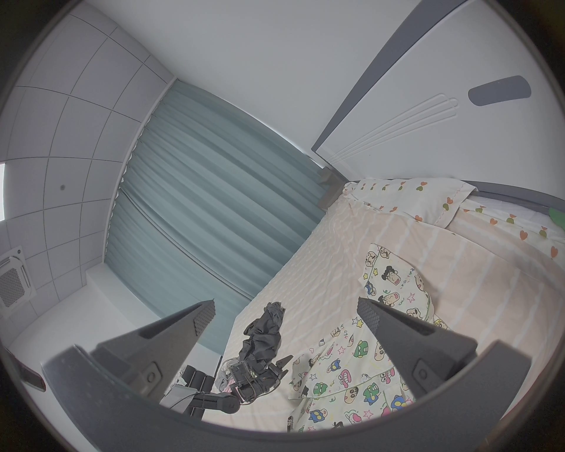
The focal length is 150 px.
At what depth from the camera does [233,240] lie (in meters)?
1.658

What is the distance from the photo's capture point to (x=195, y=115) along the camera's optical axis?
4.501 feet

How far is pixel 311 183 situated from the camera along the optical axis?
159.2 centimetres

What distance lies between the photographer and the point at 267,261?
170.7 centimetres

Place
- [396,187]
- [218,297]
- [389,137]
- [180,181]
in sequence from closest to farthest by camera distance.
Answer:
[389,137] → [396,187] → [180,181] → [218,297]

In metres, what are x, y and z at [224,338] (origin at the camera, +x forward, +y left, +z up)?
(1.984, 0.918, -1.786)

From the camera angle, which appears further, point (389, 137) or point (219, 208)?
point (219, 208)

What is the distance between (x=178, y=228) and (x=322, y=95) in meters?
1.901

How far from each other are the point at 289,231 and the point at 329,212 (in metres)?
0.582

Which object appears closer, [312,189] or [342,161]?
[342,161]

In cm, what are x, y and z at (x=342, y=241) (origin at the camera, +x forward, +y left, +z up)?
(66.7, -27.6, -6.9)

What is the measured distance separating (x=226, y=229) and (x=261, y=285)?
790 millimetres

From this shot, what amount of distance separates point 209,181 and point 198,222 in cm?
48.1

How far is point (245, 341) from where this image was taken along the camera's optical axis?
28.47 inches

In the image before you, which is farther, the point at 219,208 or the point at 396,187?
the point at 219,208

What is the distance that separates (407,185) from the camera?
43.2cm

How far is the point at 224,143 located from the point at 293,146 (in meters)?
0.738

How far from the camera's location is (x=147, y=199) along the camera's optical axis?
5.103ft

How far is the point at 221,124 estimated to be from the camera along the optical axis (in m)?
1.415

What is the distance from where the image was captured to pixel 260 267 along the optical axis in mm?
1722

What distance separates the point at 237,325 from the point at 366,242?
1.597 meters

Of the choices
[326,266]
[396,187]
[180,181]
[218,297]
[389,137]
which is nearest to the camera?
[389,137]

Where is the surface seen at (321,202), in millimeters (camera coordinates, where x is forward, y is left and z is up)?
(1562, -414, 252)
